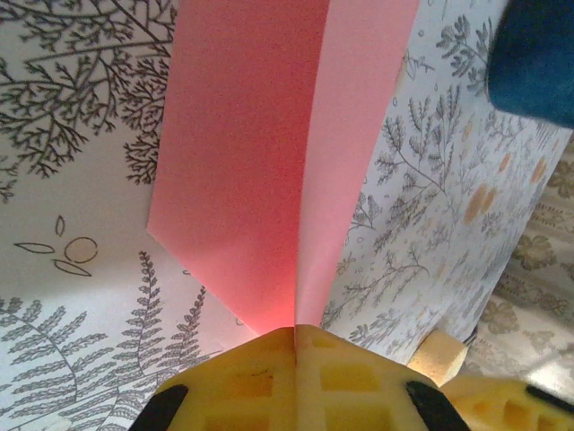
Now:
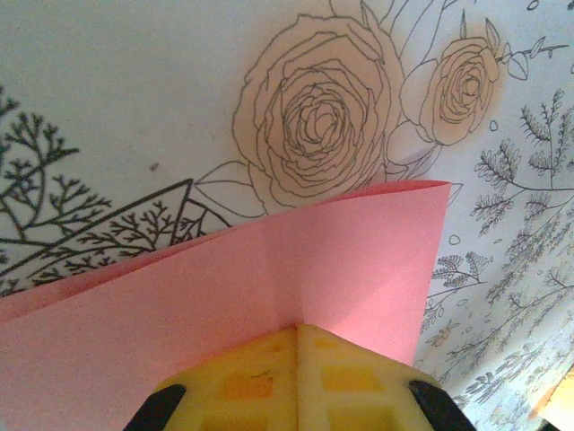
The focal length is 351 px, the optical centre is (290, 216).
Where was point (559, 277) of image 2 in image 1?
[416, 252]
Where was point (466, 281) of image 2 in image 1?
[365, 221]
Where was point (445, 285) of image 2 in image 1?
[353, 216]
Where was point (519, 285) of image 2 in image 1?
[393, 245]
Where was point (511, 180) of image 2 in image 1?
[399, 150]
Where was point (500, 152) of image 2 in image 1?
[396, 123]
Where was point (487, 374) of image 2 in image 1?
[364, 326]
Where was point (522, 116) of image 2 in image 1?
[409, 104]
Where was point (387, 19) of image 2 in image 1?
out of view
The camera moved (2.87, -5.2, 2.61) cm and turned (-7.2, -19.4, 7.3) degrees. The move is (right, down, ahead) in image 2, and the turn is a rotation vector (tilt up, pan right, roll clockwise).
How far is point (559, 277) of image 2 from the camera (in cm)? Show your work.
Match in image 1: (416, 252)
Lens distortion: small
With the camera's turn undone = (416, 252) rotated by (7.2, 19.4, -7.3) degrees = (577, 182)
Disparity in y = 182 - 277 = -95 px
Pixels from centre = 182 - 216 = -34 px
Depth = (focal length · move down - pixels from centre · move ahead) / disparity = (351 · (-5.2) - (-34) · 2.61) / (-95) = (-1825.2 - (-88.74)) / (-95) = -1736.46 / (-95) = 18.3 cm
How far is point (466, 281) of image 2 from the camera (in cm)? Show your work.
Match in image 1: (365, 221)
Lens distortion: small
With the camera's turn undone = (365, 221) rotated by (7.2, 19.4, -7.3) degrees = (503, 154)
Disparity in y = 154 - 281 = -127 px
Pixels from centre = 154 - 216 = -62 px
Depth = (focal length · move down - pixels from centre · move ahead) / disparity = (351 · (-5.2) - (-62) · 2.61) / (-127) = (-1825.2 - (-161.82)) / (-127) = -1663.38 / (-127) = 13.1 cm
